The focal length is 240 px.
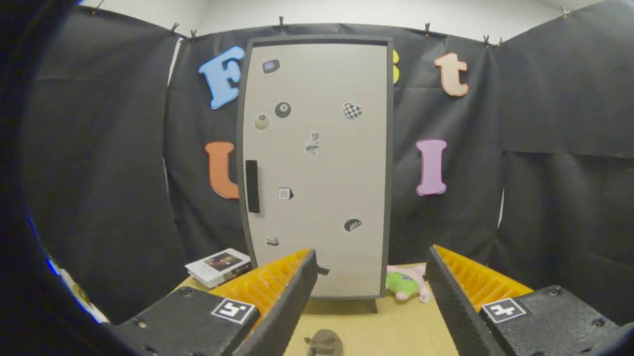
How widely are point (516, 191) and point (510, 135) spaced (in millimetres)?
344

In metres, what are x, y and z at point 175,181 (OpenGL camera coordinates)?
(-0.777, -0.041, -1.103)

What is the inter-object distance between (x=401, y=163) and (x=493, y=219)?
670 millimetres

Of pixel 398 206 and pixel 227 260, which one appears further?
pixel 398 206

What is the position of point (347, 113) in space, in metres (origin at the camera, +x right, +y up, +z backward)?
(0.071, 0.183, -0.557)

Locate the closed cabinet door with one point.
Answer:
(317, 168)

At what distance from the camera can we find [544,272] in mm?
592

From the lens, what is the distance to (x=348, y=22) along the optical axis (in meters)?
1.06

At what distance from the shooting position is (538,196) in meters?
0.70

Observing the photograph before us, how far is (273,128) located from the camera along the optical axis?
585 mm

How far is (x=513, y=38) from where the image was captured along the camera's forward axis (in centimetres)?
67.5

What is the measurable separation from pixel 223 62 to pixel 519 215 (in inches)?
70.51

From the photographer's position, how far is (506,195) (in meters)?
0.93

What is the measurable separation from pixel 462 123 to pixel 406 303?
3.321ft

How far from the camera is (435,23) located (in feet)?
3.12

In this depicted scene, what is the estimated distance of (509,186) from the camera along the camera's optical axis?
0.91 meters
